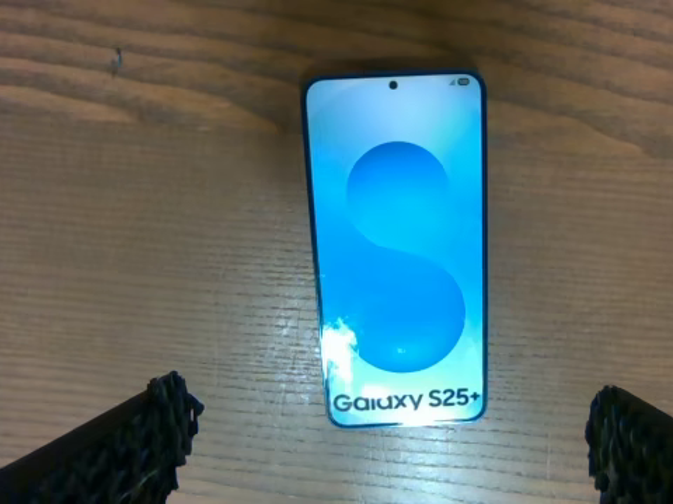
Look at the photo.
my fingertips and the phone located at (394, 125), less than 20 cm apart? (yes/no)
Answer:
Yes
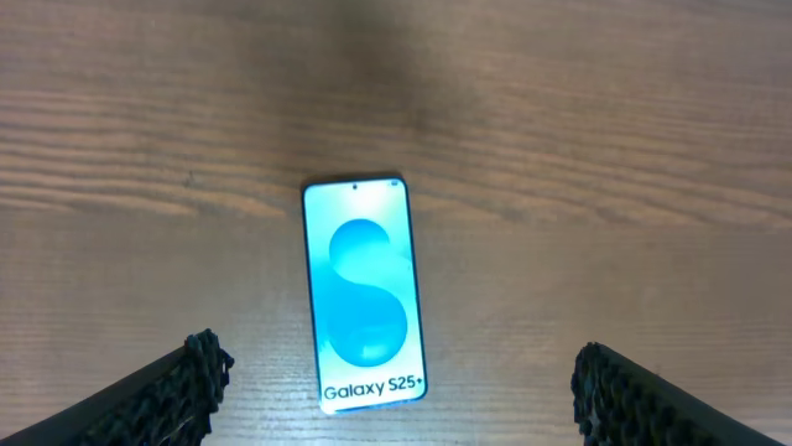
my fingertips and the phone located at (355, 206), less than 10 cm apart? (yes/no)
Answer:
No
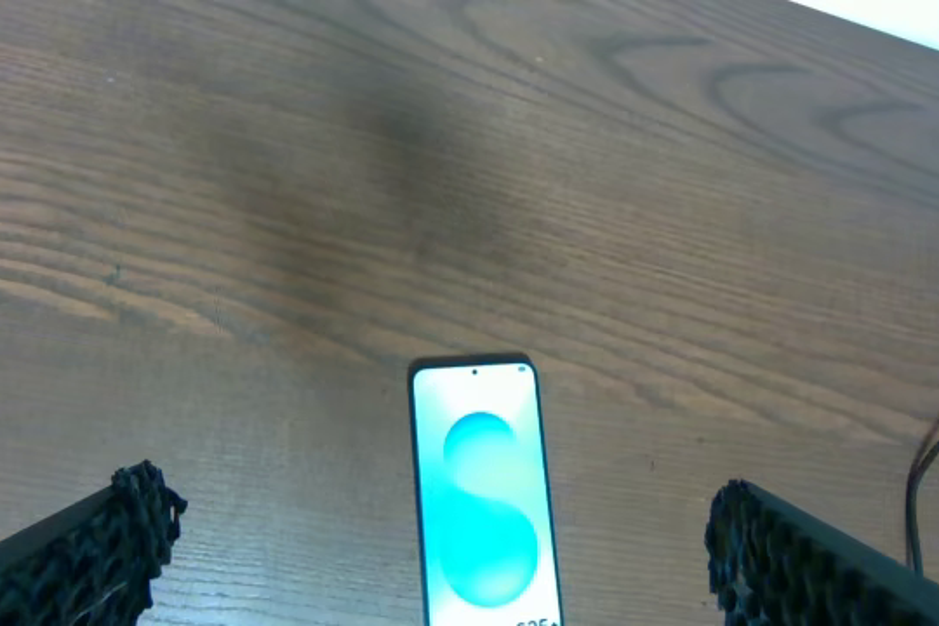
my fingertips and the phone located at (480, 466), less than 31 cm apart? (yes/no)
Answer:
Yes
